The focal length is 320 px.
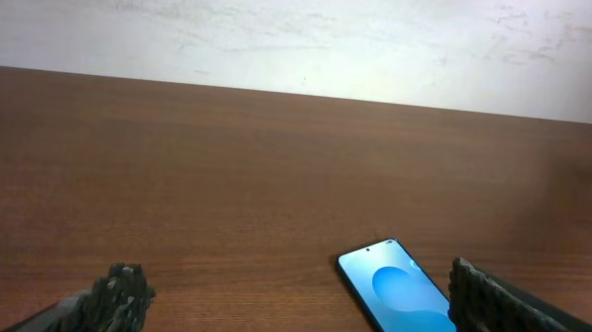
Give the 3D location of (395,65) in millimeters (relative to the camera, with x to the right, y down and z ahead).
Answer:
(190, -192, 609)

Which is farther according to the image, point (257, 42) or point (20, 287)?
point (257, 42)

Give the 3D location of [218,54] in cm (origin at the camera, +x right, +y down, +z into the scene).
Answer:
(-13.6, -19.5, 56.6)

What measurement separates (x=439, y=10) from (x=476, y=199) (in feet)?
1.137

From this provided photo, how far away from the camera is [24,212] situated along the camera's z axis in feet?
1.000

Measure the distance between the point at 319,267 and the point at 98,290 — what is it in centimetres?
24.7

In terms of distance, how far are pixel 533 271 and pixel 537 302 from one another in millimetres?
345

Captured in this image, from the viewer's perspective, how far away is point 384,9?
551 millimetres

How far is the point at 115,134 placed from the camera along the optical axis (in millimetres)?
429

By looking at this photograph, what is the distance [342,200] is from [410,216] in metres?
0.083

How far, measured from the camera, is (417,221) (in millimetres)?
373

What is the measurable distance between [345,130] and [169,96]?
298mm

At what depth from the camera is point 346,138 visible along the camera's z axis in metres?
0.509

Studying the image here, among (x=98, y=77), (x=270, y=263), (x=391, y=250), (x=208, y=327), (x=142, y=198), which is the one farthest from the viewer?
(x=98, y=77)

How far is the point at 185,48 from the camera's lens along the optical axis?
0.554m

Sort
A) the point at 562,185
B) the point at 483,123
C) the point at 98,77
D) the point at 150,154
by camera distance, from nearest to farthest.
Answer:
1. the point at 150,154
2. the point at 562,185
3. the point at 98,77
4. the point at 483,123

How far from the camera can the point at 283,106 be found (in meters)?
0.573

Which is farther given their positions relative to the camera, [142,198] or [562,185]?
[562,185]

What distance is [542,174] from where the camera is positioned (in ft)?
1.665

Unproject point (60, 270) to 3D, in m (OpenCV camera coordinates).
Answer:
(-0.192, 0.086, 0.264)

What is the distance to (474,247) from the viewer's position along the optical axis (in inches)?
13.82

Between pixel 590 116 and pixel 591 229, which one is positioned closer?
pixel 591 229

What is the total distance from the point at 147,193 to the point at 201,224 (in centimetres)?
7.7
